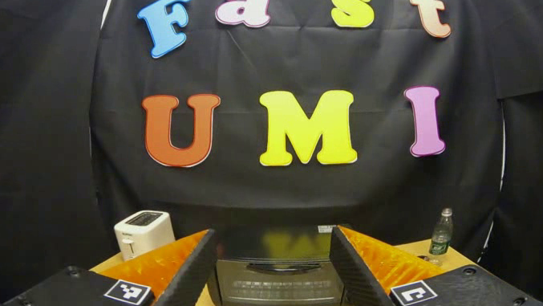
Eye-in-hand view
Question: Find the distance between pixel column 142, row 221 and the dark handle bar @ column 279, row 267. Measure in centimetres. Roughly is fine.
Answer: The distance is about 45 centimetres.

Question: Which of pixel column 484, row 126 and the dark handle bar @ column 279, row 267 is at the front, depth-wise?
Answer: The dark handle bar @ column 279, row 267.

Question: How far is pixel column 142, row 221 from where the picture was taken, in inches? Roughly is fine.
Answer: Roughly 26 inches.

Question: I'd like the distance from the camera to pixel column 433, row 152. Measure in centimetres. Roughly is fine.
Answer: The camera is 76 centimetres from pixel column 433, row 152.

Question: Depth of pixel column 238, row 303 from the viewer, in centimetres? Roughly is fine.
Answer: Estimated at 45 centimetres.

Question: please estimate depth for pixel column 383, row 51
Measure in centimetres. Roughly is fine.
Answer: 80 centimetres, roughly.

